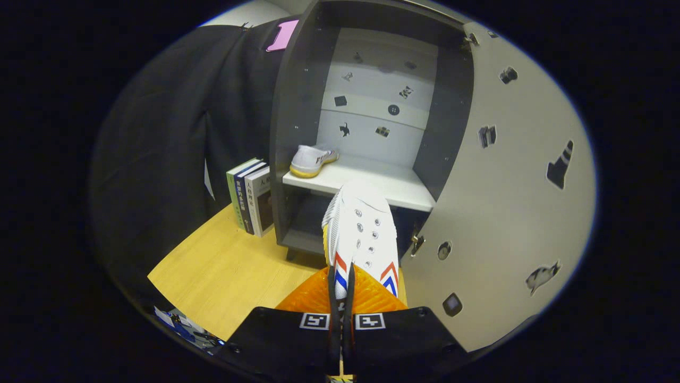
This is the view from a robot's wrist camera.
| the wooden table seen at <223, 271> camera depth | 389 mm |
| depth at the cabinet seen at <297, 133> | 368 mm |
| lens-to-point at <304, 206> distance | 568 mm |
